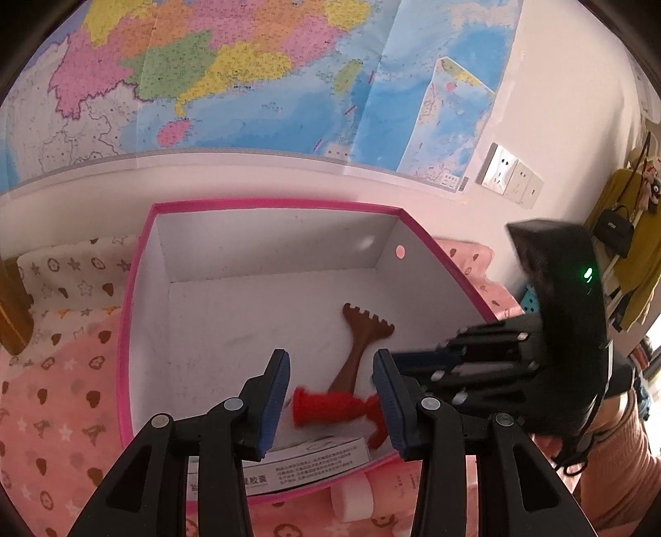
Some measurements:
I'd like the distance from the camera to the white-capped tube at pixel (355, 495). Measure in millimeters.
139 mm
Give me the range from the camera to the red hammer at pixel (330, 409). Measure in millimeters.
182 mm
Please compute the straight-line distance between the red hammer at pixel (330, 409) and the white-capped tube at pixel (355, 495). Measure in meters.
0.073 m
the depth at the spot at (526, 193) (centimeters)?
41.1 cm
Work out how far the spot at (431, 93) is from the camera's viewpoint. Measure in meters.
0.230 m
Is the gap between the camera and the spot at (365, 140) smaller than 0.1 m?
no
